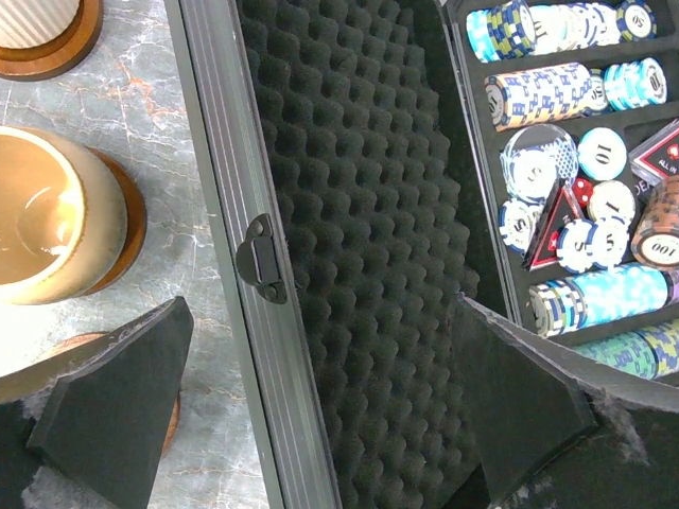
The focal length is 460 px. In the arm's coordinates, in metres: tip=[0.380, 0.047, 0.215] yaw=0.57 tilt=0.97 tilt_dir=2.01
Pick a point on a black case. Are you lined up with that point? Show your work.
Black case: at (218, 89)
Where the gripper would land if it went straight down: (307, 304)
Gap right in the image ≈ -0.035 m
Gap up in the image ≈ 0.083 m
Image right, in the arm's axes = (cos(yaw), sin(yaw)) = (cos(0.57), sin(0.57)) = (0.842, 0.540)
Image up, in the arm's axes = (-sin(yaw), cos(yaw)) = (-0.540, 0.842)
Move = gap right × image right + gap up × image up = -0.035 × (0.842, 0.540) + 0.083 × (-0.540, 0.842) = (-0.074, 0.051) m
New position = tip + move = (0.380, 0.047) + (-0.074, 0.051) = (0.306, 0.098) m
Length of the move = √((-0.074)² + 0.051²) = 0.090 m
Lined up (within 0.02 m)? 0.090 ≥ 0.02, so no
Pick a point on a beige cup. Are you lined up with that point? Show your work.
Beige cup: at (12, 220)
Where the gripper would land if it went straight down: (307, 304)
Gap right in the image ≈ -0.167 m
Gap up in the image ≈ 0.049 m
Image right, in the arm's axes = (cos(yaw), sin(yaw)) = (cos(0.57), sin(0.57)) = (0.842, 0.540)
Image up, in the arm's axes = (-sin(yaw), cos(yaw)) = (-0.540, 0.842)
Move = gap right × image right + gap up × image up = -0.167 × (0.842, 0.540) + 0.049 × (-0.540, 0.842) = (-0.167, -0.049) m
New position = tip + move = (0.380, 0.047) + (-0.167, -0.049) = (0.213, -0.002) m
Length of the move = √((-0.167)² + (-0.049)²) = 0.174 m
Lined up (within 0.02 m)? 0.174 ≥ 0.02, so no
